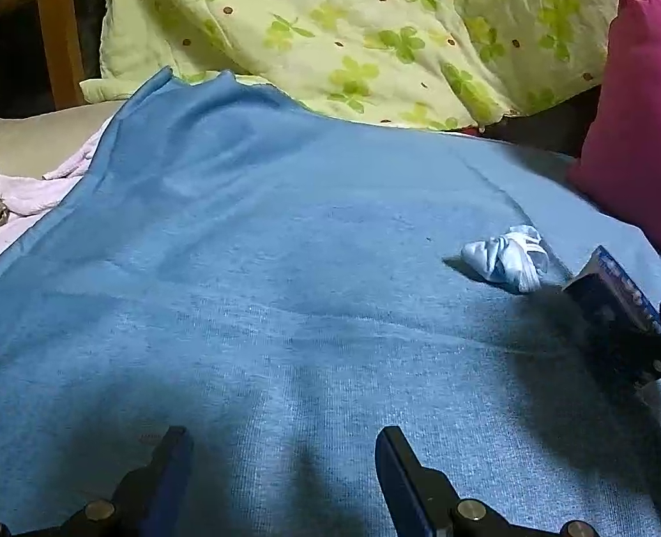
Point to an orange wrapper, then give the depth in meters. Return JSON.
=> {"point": null, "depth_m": null}
what is distance between pixel <391, 159> and pixel <66, 416>
Use meters. Return JSON.
=> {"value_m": 0.442}
How far would I have to move to get from the box near <615, 292> to pixel <59, 251> in a straight line, in meters? Return JSON.
=> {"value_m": 0.421}
